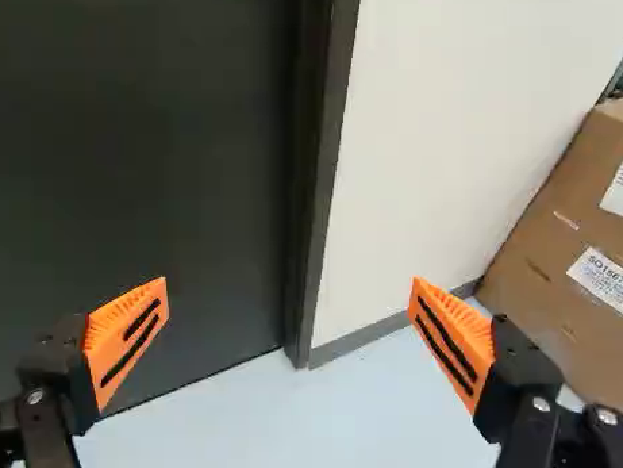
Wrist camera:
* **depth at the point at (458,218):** 33.8 in
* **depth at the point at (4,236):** 17.4 in
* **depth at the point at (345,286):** 32.3 in
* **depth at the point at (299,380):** 38.7 in
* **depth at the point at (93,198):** 18.6 in
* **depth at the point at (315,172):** 20.9 in
